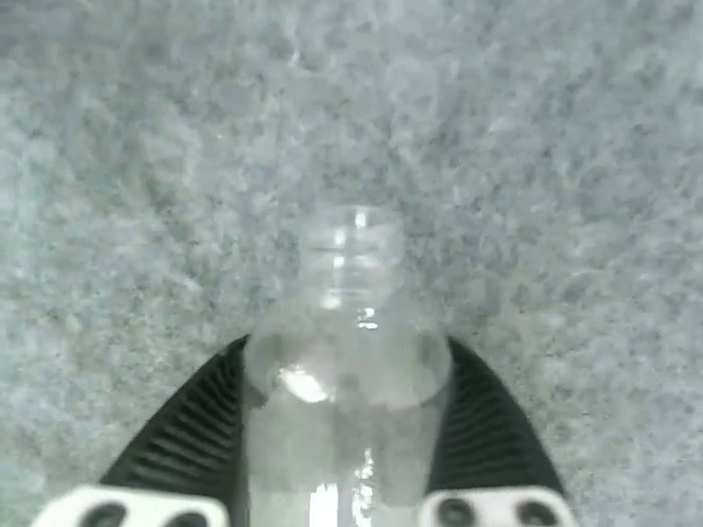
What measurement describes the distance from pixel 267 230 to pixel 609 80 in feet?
0.259

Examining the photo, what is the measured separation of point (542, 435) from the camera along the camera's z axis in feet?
0.443

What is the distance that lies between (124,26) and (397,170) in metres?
0.060

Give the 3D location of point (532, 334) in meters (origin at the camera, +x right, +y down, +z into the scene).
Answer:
(0.042, 0.017, 0.124)

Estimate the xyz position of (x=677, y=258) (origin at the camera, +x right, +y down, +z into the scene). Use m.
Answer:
(0.076, -0.001, 0.119)

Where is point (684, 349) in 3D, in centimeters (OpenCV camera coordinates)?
(8.3, 2.2, 12.8)

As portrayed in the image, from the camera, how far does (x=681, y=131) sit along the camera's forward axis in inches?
4.28

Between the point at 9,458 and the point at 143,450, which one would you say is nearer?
the point at 143,450

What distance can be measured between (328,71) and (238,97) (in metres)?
0.019

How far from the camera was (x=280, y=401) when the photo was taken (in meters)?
0.108

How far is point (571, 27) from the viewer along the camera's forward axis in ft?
0.328

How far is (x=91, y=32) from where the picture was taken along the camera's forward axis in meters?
0.095

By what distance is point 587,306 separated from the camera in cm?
12.2

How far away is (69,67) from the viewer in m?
0.097

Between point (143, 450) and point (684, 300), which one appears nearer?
point (143, 450)

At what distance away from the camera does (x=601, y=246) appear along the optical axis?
4.60 inches

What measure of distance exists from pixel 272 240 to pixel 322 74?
3.7cm

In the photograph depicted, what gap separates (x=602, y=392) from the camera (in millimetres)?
131

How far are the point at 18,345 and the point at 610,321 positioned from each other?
0.466 ft

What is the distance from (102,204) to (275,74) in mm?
46
